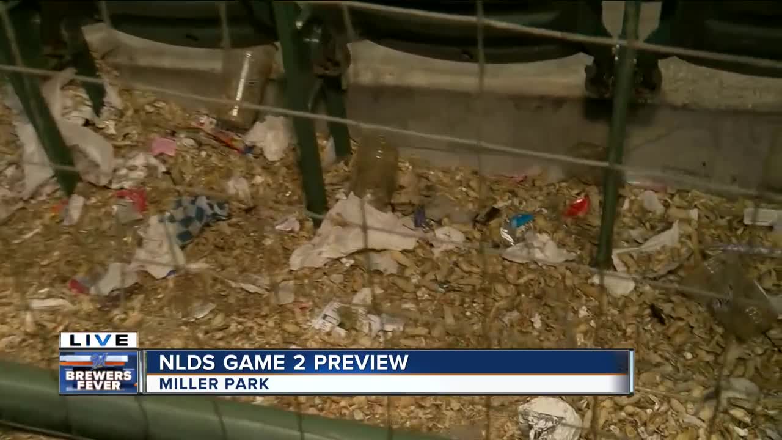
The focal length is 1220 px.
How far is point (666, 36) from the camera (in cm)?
174.5
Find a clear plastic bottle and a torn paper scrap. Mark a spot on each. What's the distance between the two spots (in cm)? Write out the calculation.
Clear plastic bottle: pixel (735, 295), depth ~ 186.2 cm
Torn paper scrap: pixel (352, 234), depth ~ 198.0 cm
Gap across the image ~ 59.5 cm
Depth gap = 198.0 - 186.2 = 11.8 cm
Distance = sqrt(gap across the image**2 + depth gap**2) = sqrt(59.5**2 + 11.8**2) = 60.7 cm
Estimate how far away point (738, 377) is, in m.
1.785
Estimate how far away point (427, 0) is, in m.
1.802
